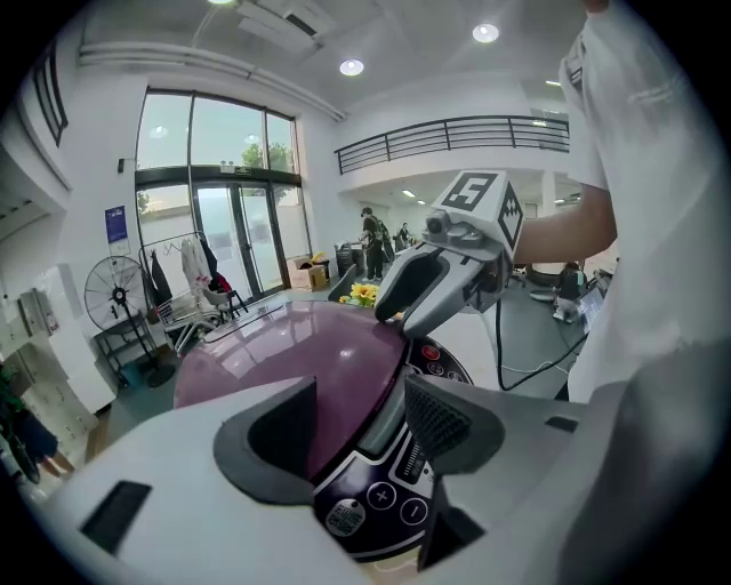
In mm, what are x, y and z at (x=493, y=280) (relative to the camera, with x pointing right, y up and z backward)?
(136, 13, -149)

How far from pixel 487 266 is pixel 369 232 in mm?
3757

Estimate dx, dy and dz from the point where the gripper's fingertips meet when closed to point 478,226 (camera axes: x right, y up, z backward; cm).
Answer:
(10.5, 11.7, -3.1)

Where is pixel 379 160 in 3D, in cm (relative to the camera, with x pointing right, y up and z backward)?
(51.1, 347.6, -383.9)

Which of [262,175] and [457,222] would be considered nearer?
[457,222]

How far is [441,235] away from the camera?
0.574 feet

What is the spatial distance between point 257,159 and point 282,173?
65.7 cm

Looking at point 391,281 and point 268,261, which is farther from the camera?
point 268,261

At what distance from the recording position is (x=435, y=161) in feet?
10.643

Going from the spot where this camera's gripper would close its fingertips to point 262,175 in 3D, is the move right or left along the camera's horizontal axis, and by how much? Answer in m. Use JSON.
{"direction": "left", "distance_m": 2.052}

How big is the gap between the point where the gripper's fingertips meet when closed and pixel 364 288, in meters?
0.471

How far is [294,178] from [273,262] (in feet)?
7.042

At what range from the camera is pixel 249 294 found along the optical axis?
3175mm

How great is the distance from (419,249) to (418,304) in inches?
3.44

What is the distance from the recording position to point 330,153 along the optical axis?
407.8 centimetres

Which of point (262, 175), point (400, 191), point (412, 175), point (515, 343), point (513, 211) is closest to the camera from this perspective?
point (513, 211)

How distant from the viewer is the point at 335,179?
4441 mm

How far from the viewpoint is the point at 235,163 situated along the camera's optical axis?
243.6cm

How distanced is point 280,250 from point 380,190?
139.21 inches

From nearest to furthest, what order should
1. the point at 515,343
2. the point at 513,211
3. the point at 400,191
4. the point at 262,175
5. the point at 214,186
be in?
1. the point at 513,211
2. the point at 515,343
3. the point at 214,186
4. the point at 262,175
5. the point at 400,191

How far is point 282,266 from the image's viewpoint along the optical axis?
3.758 meters

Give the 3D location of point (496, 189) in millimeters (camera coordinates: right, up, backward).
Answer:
(124, 95, -119)

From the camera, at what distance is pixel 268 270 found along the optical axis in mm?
3523

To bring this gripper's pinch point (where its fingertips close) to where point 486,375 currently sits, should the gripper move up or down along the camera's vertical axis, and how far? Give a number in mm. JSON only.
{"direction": "down", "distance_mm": 140}

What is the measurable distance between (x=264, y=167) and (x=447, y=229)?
444.1cm

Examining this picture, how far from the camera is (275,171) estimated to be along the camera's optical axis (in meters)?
3.155

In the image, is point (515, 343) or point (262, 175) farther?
point (262, 175)
